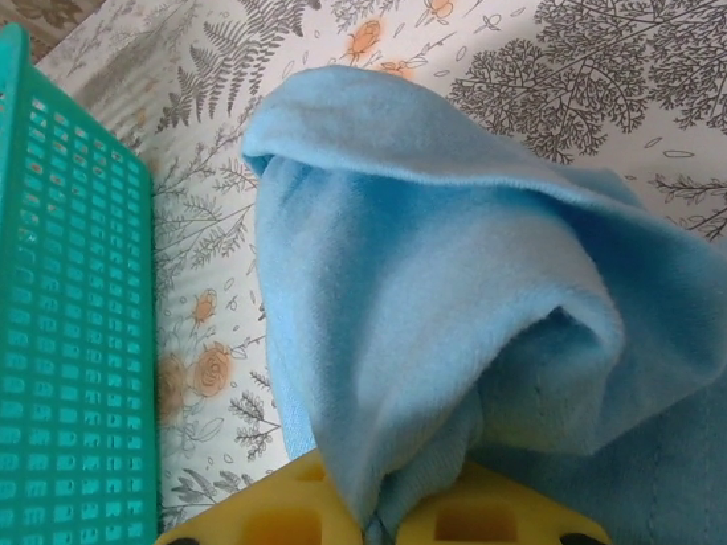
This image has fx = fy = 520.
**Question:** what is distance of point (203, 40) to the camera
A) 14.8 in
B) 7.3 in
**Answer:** A

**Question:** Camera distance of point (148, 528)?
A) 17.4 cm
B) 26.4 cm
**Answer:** B

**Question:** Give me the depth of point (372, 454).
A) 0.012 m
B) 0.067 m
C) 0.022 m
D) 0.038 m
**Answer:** B

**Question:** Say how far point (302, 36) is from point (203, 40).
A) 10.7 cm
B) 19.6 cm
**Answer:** A

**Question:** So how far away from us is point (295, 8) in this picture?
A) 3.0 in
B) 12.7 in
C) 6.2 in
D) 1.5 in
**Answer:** B

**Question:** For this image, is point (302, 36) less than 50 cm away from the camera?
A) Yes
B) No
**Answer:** A

